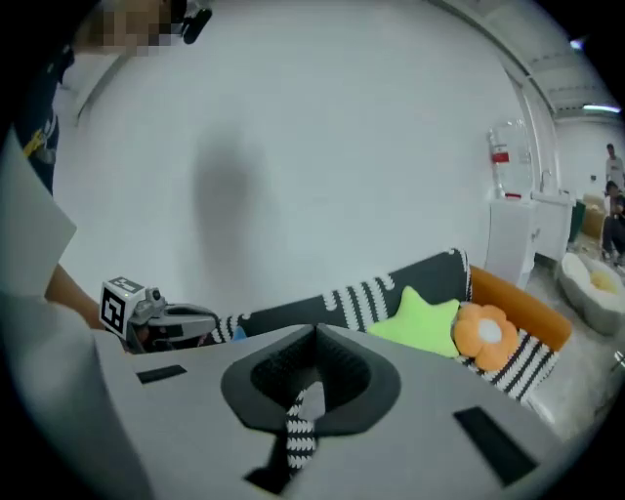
Q: How far from the camera would you say point (318, 130) is (cm)? Just the number.
A: 46.2
Q: How far from the camera would you say point (203, 161) is (cm)? Just the number.
A: 46.2
Q: How far from the camera would you say point (200, 182) is (cm)? Just the number.
A: 48.7
Q: How far from the camera would you say point (192, 227) is (cm)? Just the number.
A: 54.2
Q: How far from the camera would you say point (426, 250) is (cm)? Just the number.
A: 60.9
Q: How far from the camera would you say point (374, 223) is (cm)? Just the number.
A: 57.2
